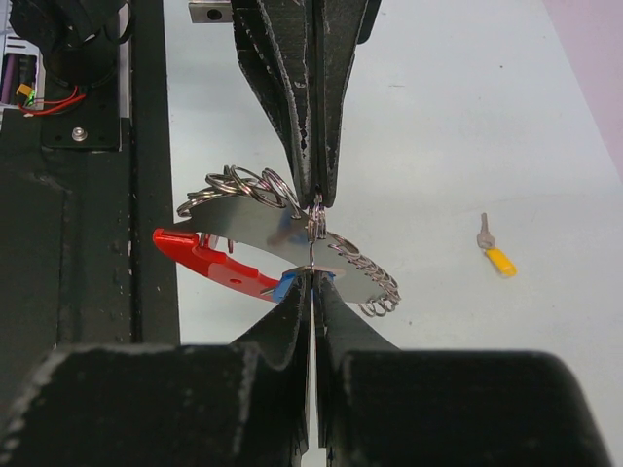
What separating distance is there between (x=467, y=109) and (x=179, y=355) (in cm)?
61.8

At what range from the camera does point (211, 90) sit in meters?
0.459

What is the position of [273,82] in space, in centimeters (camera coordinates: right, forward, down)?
(-1.8, 15.6, -6.3)

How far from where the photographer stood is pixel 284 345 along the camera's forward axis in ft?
0.257

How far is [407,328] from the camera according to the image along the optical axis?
426 mm

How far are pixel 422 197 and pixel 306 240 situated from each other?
36.7cm

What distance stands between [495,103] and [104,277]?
0.588 meters

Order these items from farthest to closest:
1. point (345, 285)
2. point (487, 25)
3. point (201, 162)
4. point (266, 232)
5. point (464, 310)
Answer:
1. point (487, 25)
2. point (464, 310)
3. point (201, 162)
4. point (345, 285)
5. point (266, 232)

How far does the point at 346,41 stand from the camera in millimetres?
127

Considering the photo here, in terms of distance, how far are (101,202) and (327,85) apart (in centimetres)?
33.1

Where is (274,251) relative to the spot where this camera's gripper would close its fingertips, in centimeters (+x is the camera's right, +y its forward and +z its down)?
(-1.6, 0.9, -1.0)

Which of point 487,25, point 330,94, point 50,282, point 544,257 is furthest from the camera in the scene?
point 487,25

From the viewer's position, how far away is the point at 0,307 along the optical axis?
0.326 meters

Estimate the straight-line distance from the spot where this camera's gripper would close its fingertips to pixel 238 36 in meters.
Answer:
0.110

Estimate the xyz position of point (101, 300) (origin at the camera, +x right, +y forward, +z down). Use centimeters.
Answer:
(-19.9, 35.0, 6.0)

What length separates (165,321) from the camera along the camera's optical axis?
363 mm

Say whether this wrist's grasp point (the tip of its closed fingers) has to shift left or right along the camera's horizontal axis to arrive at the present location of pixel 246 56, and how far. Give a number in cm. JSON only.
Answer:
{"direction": "left", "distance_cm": 2.9}

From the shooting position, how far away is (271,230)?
15.2cm

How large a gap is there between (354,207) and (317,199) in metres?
0.316

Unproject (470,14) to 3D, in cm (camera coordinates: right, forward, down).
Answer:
(26.5, 64.5, -38.0)

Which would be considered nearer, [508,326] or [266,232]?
[266,232]

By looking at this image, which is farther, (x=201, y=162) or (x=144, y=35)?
(x=144, y=35)

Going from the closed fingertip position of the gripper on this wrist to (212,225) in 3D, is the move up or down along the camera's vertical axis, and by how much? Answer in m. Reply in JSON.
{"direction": "up", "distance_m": 0.021}

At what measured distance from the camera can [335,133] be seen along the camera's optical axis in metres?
0.136

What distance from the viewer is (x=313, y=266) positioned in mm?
165

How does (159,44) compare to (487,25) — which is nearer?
(159,44)

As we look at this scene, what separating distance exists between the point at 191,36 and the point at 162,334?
0.366m
